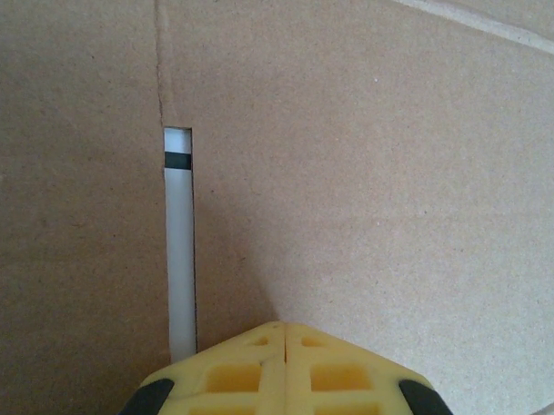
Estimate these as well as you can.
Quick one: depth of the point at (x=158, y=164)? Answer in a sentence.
The point at (x=158, y=164) appears at a camera distance of 8.6 centimetres.

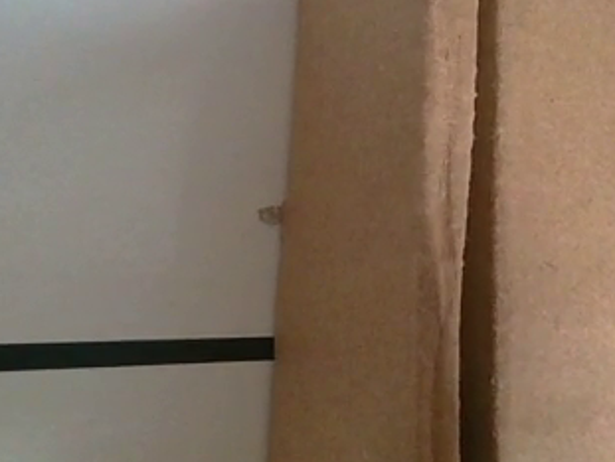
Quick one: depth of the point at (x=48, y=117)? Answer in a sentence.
The point at (x=48, y=117) appears at a camera distance of 12.7 centimetres.

